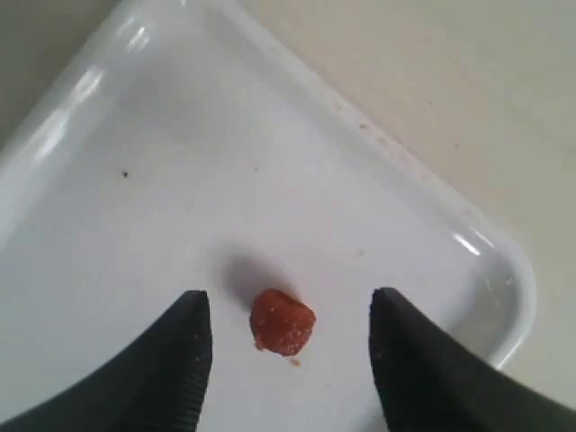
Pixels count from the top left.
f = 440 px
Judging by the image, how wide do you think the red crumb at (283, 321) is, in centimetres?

2.3 cm

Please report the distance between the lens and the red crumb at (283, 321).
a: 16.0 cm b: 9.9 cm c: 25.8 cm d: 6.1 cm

a

